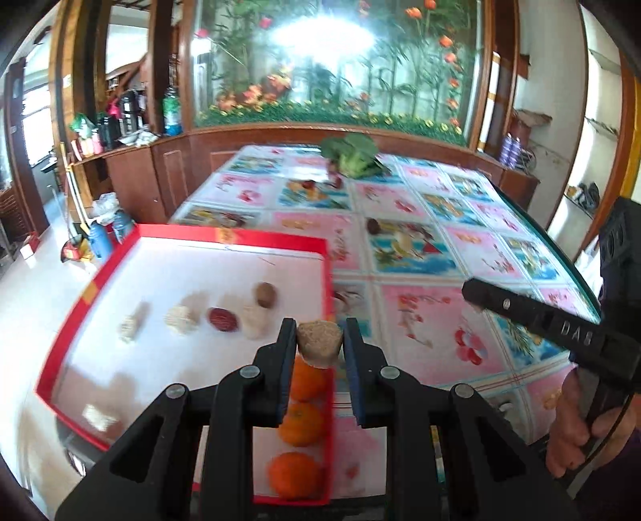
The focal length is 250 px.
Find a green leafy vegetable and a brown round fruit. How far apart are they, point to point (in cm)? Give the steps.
Green leafy vegetable: at (355, 158), depth: about 49.7 cm
Brown round fruit: at (265, 294), depth: about 22.3 cm
Gap in the image plane: about 28.8 cm
Depth gap = 49.7 - 22.3 = 27.4 cm
Distance = sqrt(gap in the image plane^2 + depth gap^2) = sqrt(28.8^2 + 27.4^2) = 39.8 cm
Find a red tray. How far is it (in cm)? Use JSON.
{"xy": [232, 235], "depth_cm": 28.2}
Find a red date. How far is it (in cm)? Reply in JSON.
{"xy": [222, 318], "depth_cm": 19.8}
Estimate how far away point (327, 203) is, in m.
0.416
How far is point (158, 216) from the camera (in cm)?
134.6
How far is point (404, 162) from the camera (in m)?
0.629
